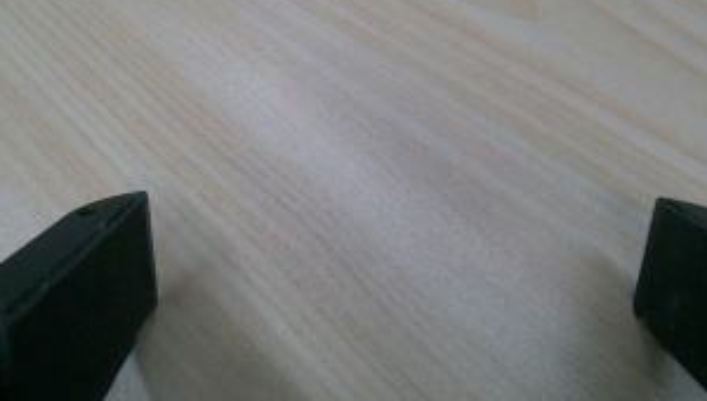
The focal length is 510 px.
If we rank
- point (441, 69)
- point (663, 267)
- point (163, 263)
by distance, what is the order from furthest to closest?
1. point (441, 69)
2. point (163, 263)
3. point (663, 267)

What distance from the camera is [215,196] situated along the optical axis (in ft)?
0.353

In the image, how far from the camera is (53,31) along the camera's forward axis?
0.410 feet

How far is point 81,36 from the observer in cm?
12.5

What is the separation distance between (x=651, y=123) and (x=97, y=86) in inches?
5.09

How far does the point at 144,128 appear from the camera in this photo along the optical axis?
0.374ft

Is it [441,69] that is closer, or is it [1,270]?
[1,270]

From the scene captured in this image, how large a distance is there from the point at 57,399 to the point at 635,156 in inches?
4.54

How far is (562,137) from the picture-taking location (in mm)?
115

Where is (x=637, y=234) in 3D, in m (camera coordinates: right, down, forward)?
(0.058, 0.007, 0.106)

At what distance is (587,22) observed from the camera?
0.130 metres

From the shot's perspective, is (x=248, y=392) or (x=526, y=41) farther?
(x=526, y=41)

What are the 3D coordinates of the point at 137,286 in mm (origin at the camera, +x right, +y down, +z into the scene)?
(-32, 13, 75)

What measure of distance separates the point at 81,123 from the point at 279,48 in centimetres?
4.9

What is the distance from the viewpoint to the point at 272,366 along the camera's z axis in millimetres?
94

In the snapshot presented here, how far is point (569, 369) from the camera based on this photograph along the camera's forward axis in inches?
3.74

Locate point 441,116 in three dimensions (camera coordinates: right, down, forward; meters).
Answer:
(0.020, -0.019, 0.117)

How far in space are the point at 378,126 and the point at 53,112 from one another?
2.95 inches

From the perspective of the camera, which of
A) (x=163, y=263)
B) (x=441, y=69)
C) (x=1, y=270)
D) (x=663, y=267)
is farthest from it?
(x=441, y=69)

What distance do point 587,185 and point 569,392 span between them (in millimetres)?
43

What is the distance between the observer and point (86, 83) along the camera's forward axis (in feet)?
0.389

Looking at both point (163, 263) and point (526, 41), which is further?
point (526, 41)
